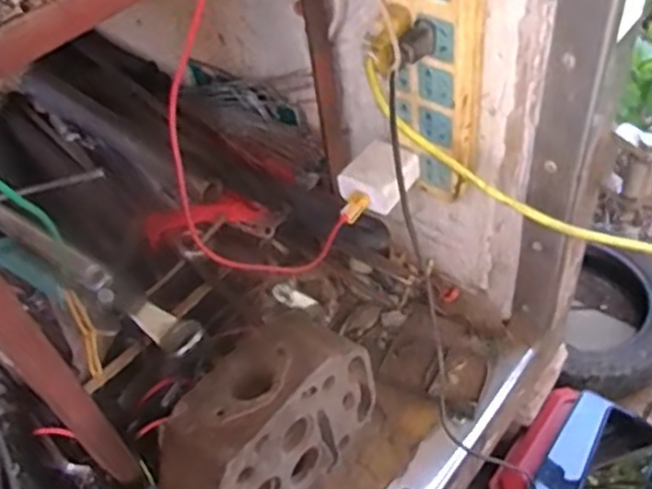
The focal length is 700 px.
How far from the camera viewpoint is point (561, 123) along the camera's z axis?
1.844 ft

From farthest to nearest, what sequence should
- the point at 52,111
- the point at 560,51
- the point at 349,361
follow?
the point at 52,111, the point at 349,361, the point at 560,51

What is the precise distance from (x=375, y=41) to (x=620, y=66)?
196mm

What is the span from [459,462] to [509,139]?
1.038 ft

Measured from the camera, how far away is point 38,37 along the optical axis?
1.446 feet

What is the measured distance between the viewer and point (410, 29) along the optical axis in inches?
21.41

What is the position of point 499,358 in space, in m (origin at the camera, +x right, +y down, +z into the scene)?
(0.188, 0.123, 0.721)

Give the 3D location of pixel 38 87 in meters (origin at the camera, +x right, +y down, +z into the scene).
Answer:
(-0.307, -0.167, 0.823)

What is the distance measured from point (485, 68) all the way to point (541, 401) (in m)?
0.464

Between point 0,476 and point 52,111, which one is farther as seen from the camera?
point 52,111

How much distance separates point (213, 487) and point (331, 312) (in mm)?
271

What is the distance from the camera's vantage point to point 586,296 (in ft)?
3.997

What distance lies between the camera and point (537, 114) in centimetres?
57.1

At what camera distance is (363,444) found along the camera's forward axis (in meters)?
0.686

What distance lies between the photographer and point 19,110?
857mm

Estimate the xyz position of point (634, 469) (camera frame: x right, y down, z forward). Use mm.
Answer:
(445, 322, 928)

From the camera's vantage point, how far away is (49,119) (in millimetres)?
854

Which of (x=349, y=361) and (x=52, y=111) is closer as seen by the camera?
(x=349, y=361)

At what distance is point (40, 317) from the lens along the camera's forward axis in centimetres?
73.2

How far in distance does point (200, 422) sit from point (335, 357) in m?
0.121

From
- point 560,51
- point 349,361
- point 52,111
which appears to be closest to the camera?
point 560,51

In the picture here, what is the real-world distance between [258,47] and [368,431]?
0.411 metres
